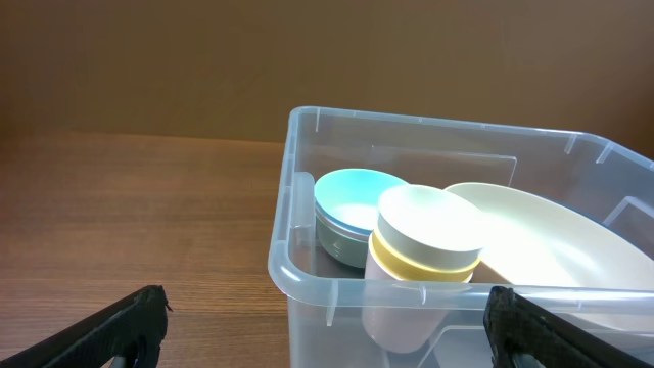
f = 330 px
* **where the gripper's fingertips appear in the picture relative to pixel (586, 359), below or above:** above
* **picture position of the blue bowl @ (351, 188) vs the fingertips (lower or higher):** higher
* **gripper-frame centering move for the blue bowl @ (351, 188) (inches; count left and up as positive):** (-1.1, -4.2)
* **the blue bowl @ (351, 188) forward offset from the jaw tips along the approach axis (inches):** 11.2
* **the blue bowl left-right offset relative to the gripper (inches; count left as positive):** -1.1
